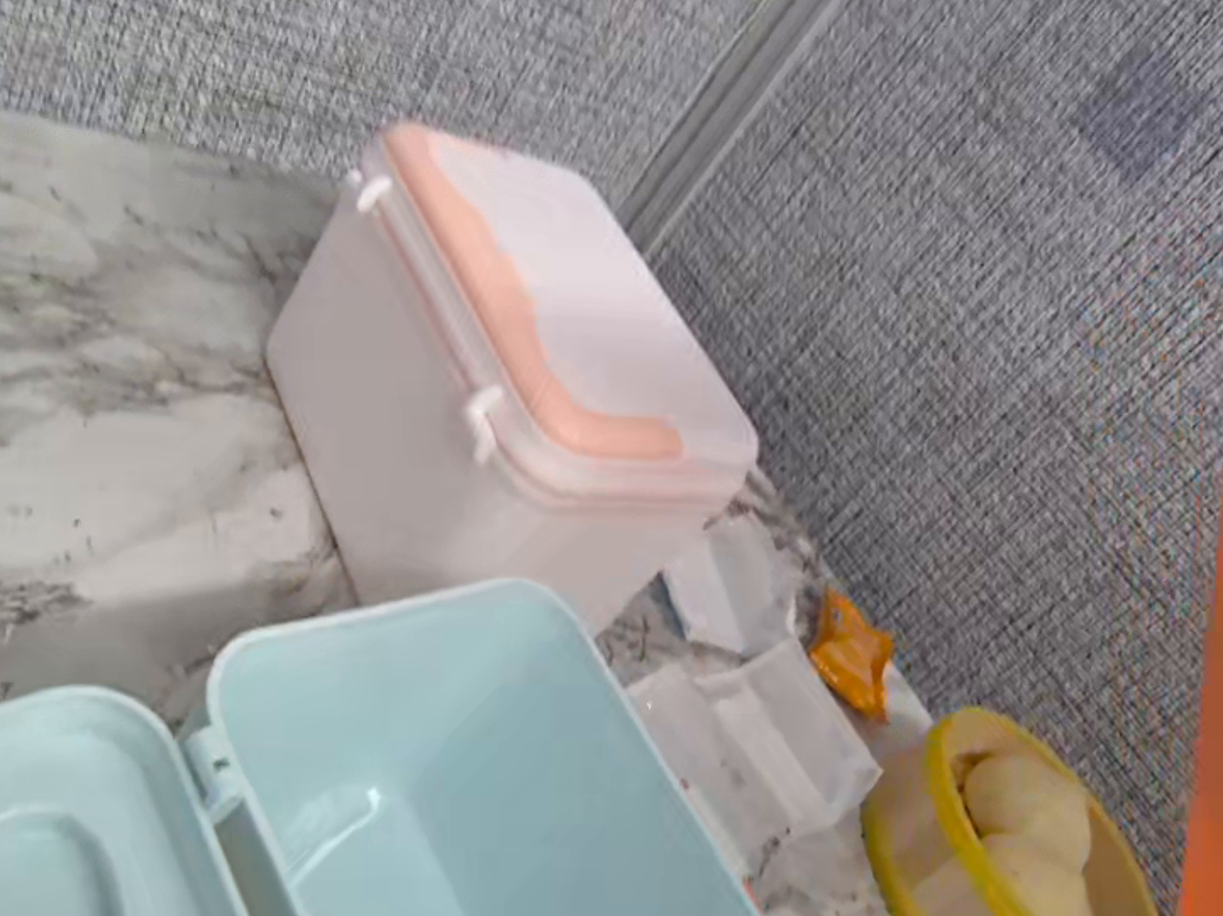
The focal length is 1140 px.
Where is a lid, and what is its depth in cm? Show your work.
Position in the image: (593, 351)
Opposite edges: (434, 129), (657, 463)
Size in pixels = √((657 − 434)² + (463 − 129)²) = 402 px
Physical size ≈ 18.7 cm
Distance from the camera = focal length × physical size / size in pixels = 1140 × 18.7 / 402 = 53.0 cm
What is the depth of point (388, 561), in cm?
51.3
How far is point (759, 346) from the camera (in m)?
0.977
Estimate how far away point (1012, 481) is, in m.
0.829
